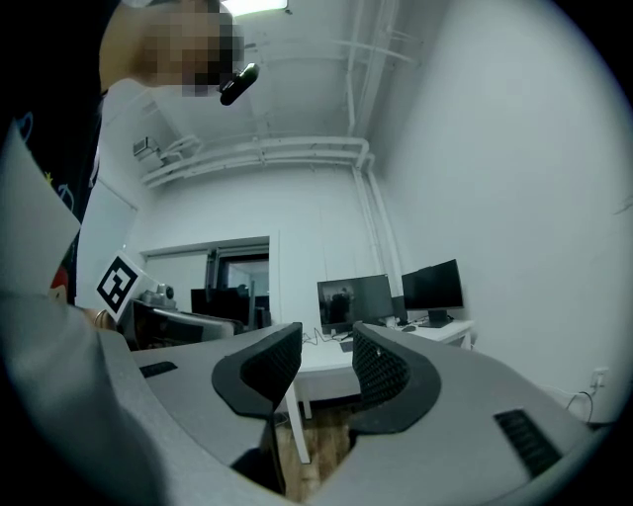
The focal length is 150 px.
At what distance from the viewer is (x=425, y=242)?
1301 mm

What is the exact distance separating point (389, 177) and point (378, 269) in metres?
1.325

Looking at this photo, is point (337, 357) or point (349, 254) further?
point (349, 254)

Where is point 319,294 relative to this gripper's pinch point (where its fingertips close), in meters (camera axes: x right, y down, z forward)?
(-0.015, 0.286, 1.073)

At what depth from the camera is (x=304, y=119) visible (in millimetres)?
1741

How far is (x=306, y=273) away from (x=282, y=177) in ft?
4.325

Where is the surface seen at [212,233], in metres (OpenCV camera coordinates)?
(-1.290, -0.215, 1.509)

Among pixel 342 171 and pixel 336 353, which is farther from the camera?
pixel 342 171

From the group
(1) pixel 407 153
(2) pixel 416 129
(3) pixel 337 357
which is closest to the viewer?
(3) pixel 337 357

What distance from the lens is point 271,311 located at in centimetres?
128.2

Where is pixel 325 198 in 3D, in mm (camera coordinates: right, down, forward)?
(39, -657, 1757)

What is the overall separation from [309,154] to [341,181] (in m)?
0.542

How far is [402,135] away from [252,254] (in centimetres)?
227.0

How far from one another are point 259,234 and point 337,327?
1.213m

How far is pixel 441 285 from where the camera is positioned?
0.870m

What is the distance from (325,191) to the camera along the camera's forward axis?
1.793 metres

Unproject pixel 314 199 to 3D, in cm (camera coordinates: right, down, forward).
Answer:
(-10.4, -64.0, 174.2)

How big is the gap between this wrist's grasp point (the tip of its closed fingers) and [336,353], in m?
0.845

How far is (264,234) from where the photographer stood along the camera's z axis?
1.545 meters

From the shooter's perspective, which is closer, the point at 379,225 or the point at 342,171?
the point at 379,225

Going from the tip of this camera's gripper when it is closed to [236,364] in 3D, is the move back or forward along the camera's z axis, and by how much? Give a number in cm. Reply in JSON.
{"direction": "back", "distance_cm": 5.5}

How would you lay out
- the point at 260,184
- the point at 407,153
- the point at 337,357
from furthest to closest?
the point at 260,184
the point at 407,153
the point at 337,357

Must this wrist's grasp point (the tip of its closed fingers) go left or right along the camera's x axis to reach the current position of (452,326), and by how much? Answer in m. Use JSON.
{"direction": "right", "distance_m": 0.872}

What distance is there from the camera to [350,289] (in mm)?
1194

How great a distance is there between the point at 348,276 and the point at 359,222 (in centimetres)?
63.6

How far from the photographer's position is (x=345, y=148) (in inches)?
72.20

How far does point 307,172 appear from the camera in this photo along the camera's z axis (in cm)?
188.9
